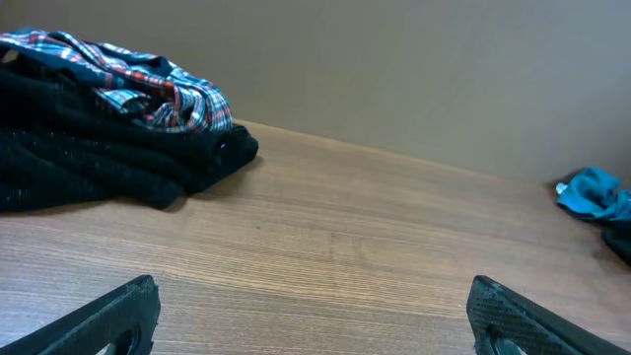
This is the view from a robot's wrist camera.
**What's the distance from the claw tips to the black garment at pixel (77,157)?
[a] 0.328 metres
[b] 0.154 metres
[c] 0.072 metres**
[a] 0.328 metres

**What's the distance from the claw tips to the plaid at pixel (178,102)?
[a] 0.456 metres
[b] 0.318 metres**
[b] 0.318 metres

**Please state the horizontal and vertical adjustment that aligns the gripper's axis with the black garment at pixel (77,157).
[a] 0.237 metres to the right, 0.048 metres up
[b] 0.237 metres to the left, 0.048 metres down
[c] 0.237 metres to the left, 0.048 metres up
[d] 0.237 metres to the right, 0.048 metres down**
[b] 0.237 metres to the left, 0.048 metres down

